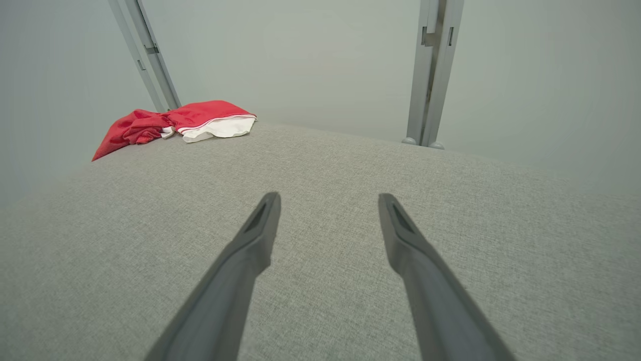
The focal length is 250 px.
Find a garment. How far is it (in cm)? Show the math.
Location: (206, 119)
Edges: (105, 136), (248, 112)
Size in the image = √((248 - 105)² + (136 - 112)²) = 145 px
Real size ≈ 30.3 cm
Depth = focal length · real size / size in the image = 250 · 30.3 / 145 = 52.2 cm
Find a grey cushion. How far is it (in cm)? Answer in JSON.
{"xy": [114, 239], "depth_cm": 26.3}
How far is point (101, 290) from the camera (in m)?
0.217
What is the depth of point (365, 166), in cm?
32.4
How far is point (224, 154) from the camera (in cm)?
39.1
